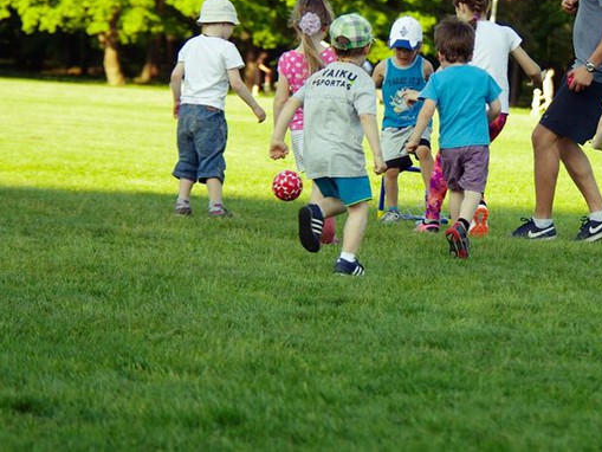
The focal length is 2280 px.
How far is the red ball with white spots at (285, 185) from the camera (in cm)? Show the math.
Edges: (287, 169), (287, 201)
True size ≈ 22.3 cm
Size in pixels = 201 − 169 = 32 px
Depth = focal length × true size ÷ size in pixels = 2280 × 22.3 ÷ 32 = 1588.9 cm
